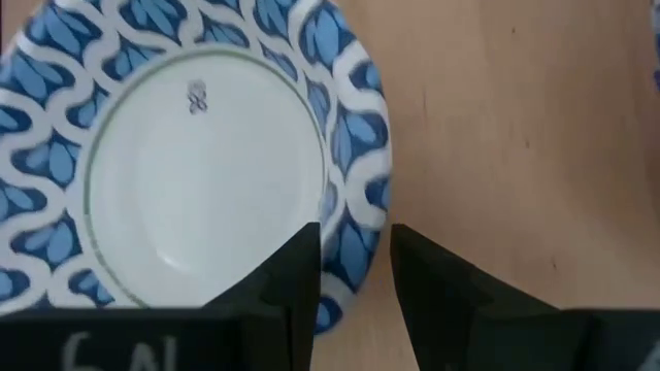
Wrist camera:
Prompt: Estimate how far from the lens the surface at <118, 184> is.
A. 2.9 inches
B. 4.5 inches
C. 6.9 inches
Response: C

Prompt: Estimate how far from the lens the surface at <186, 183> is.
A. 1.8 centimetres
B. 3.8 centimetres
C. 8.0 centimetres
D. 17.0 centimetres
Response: D

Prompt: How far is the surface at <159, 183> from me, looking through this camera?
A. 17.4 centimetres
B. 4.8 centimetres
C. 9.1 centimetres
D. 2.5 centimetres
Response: A

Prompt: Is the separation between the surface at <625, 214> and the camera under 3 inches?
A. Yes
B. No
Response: B

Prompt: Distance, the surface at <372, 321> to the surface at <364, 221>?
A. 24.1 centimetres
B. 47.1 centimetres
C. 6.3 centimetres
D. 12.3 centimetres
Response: C

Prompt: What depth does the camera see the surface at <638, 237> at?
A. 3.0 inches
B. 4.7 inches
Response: B

